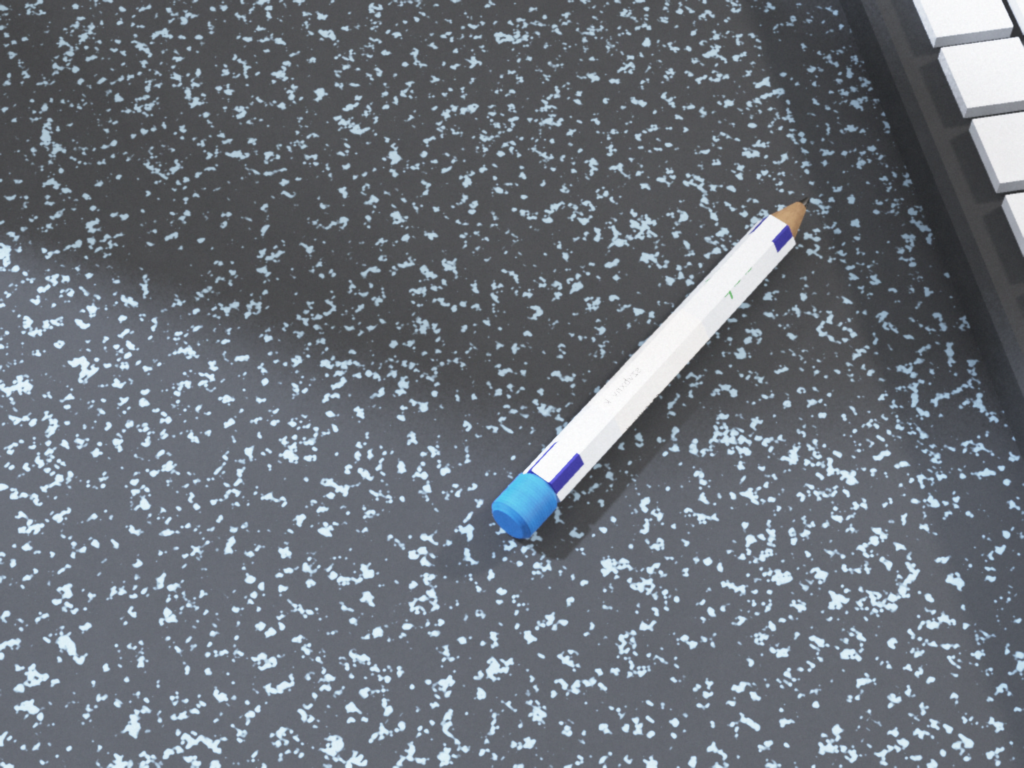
> In this picture, how far from the camera is the pencil located at (645,374)?
A. 63.2 cm B. 31.8 cm C. 249.7 cm D. 125.7 cm
B
> What is the distance between the camera and point (855,21)?
A. 55.7 cm B. 37.0 cm C. 24.6 cm D. 83.8 cm
B
> Tell me the distance between point (855,21) and the pencil located at (645,374).
A. 2.4 cm B. 3.9 cm C. 6.3 cm D. 10.2 cm
D
> If I drew a straight line from point (510,488) to point (271,447), how long would it be?
A. 8.2 cm B. 4.5 cm
B
